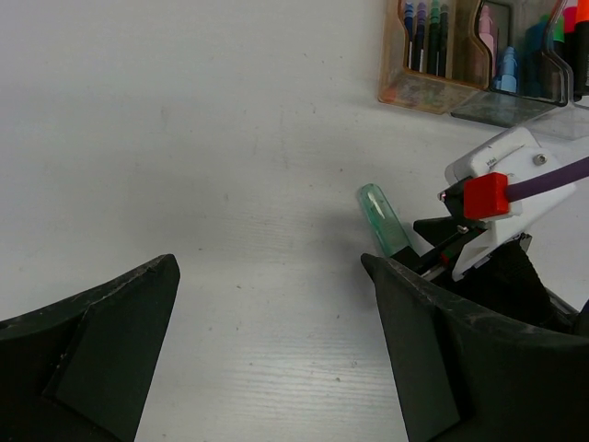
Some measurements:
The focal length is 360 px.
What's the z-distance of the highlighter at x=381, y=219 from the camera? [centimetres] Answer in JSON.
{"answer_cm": 33.8}

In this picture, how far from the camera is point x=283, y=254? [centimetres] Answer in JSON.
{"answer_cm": 33.0}

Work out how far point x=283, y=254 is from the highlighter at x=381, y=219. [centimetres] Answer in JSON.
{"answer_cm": 9.7}

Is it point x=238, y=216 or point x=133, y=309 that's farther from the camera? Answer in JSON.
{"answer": "point x=238, y=216"}

